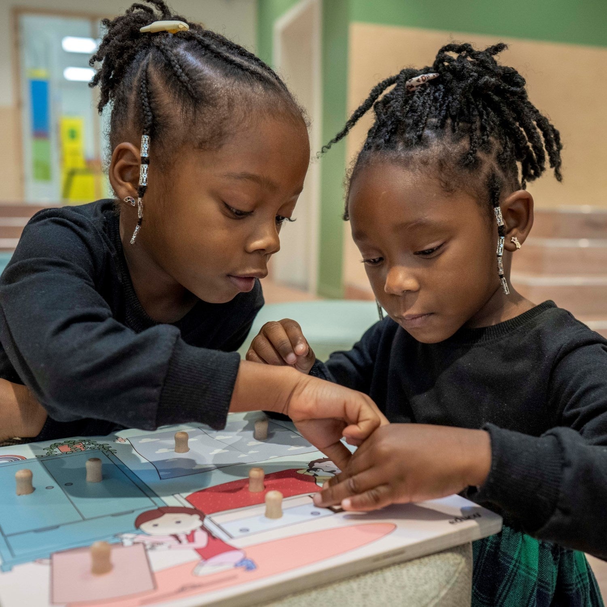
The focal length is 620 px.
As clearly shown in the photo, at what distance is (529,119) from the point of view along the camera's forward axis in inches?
32.1

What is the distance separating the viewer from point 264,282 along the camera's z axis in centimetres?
515

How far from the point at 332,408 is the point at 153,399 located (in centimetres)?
17

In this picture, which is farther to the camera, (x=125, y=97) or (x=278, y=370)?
(x=125, y=97)

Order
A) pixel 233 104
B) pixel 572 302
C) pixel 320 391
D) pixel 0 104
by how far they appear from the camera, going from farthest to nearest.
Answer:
pixel 0 104 → pixel 572 302 → pixel 233 104 → pixel 320 391

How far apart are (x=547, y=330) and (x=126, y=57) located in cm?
64

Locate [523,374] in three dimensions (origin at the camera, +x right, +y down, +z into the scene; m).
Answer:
(0.27, 0.09, 0.75)

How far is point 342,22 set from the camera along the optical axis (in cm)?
359

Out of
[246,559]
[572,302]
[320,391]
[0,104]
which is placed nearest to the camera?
[246,559]

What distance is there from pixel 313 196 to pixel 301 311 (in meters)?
2.68

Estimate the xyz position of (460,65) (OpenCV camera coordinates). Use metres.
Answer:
(0.20, -0.31, 0.81)

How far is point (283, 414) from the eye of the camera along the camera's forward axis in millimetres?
821

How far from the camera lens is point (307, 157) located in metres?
0.78

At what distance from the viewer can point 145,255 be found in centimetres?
88

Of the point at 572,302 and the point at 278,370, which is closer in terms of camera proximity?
the point at 278,370

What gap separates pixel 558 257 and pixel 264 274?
2.37m

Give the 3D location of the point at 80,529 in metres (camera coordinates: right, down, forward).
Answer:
(-0.18, 0.18, 0.50)

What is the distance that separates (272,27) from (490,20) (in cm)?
203

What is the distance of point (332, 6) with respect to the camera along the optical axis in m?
3.77

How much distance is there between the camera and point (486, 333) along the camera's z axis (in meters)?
0.81

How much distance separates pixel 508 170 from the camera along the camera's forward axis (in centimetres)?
80

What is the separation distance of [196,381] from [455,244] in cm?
37

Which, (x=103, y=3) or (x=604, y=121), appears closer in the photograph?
(x=604, y=121)
